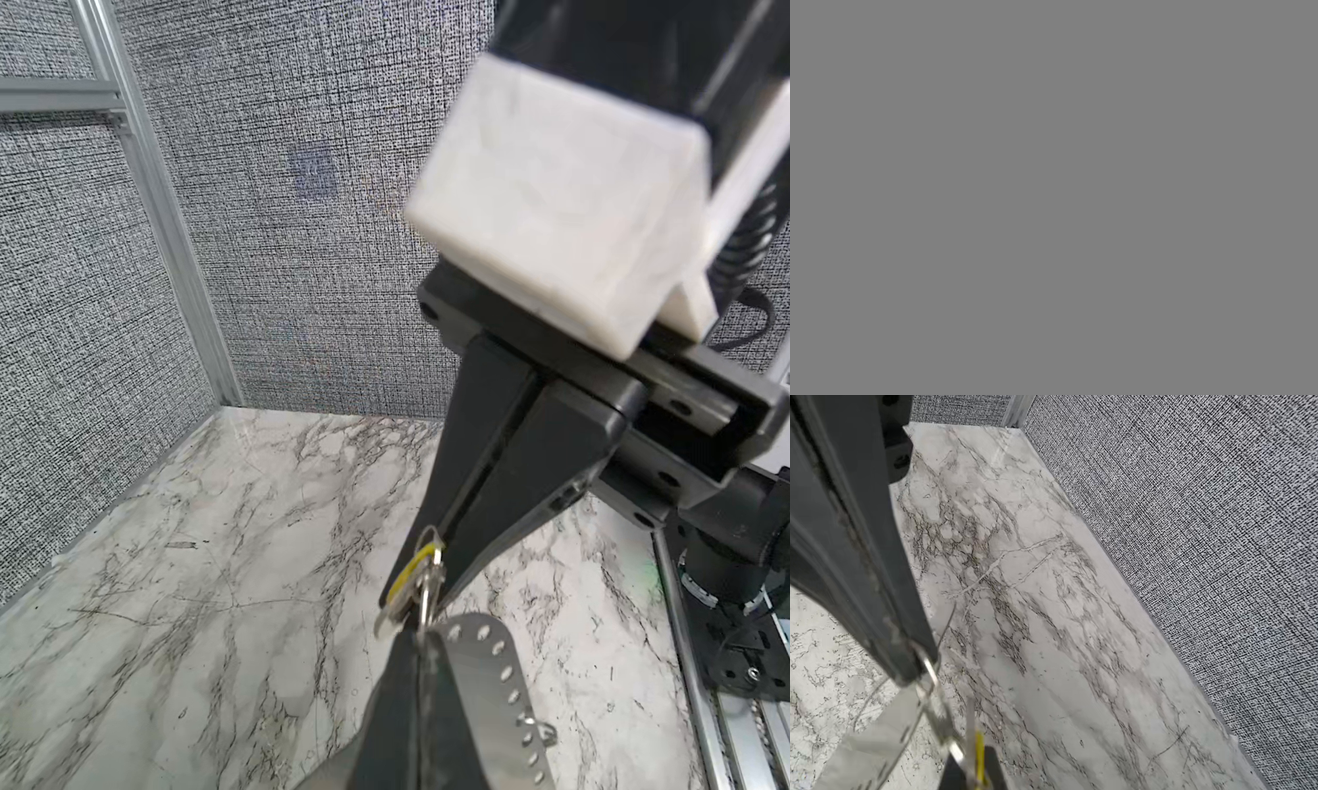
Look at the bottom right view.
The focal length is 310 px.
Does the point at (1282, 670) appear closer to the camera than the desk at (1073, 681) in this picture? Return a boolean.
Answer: false
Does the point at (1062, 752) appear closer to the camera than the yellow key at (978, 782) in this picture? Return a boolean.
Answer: false
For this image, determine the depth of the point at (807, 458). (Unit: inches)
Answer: 2.0 in
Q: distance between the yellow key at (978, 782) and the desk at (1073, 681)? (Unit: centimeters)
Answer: 42.4 cm
